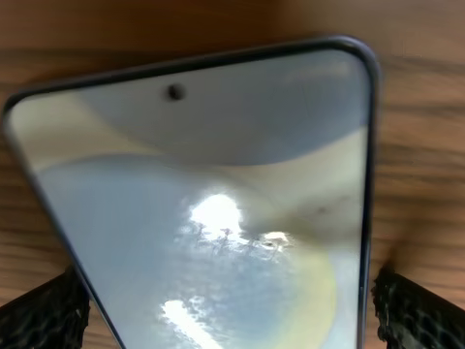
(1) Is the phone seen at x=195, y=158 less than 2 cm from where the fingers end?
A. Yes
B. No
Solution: B
